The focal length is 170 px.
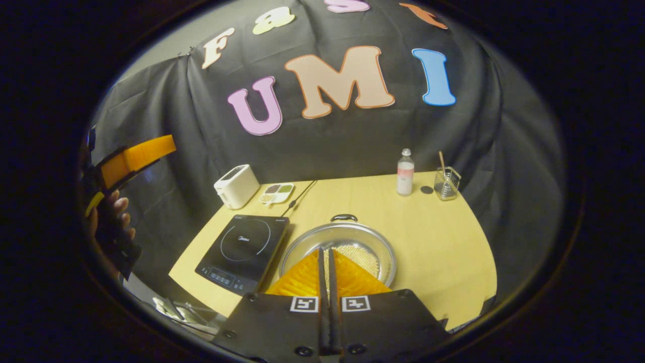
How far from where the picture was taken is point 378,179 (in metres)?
0.716

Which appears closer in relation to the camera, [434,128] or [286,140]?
[434,128]

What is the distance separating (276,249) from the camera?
0.414 m

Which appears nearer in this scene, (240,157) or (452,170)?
(452,170)

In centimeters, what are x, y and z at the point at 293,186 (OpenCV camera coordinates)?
(-14.7, 0.6, 79.8)

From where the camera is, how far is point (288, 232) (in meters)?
0.543

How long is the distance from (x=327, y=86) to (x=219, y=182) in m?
0.659

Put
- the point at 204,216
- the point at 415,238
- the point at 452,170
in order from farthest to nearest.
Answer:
the point at 204,216
the point at 452,170
the point at 415,238

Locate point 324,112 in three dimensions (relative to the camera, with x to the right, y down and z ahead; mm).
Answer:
(5, -329, 585)

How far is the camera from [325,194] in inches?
27.82

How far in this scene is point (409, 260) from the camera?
0.332 m

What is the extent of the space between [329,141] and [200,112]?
680 millimetres

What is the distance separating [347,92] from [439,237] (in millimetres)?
638

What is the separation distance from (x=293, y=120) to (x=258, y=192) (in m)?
0.462

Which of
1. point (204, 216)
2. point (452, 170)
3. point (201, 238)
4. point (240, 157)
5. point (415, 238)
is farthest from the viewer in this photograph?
point (204, 216)

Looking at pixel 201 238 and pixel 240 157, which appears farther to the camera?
pixel 240 157

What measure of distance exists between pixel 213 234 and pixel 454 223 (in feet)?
3.015

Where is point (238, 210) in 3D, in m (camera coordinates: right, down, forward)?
(-0.410, 0.137, 0.703)

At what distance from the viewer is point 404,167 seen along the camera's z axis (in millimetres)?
511

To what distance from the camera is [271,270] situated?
0.391 metres

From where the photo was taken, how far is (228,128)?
2.108 ft

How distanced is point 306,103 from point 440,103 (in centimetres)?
55.4

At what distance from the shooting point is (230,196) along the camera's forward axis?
64.3 cm
